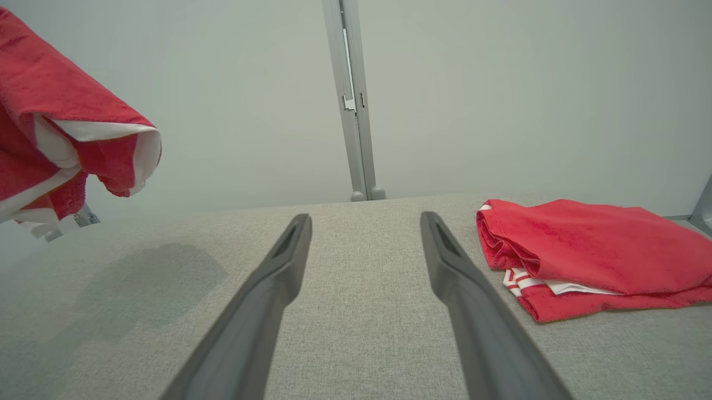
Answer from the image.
### which one is more distant the surface at x=234, y=233 or the surface at x=542, y=146
The surface at x=542, y=146

### Order the surface at x=628, y=75 and the surface at x=592, y=275 by distance to the camera: which is closest?
The surface at x=592, y=275

### Quick one: depth of the surface at x=302, y=153 in cm?
73.6cm

### How far is the surface at x=75, y=129 located from the surface at x=628, y=75 in cm?
93.6cm

### Can you tell how far the surface at x=469, y=151 is from the camera in cm?
70.2cm

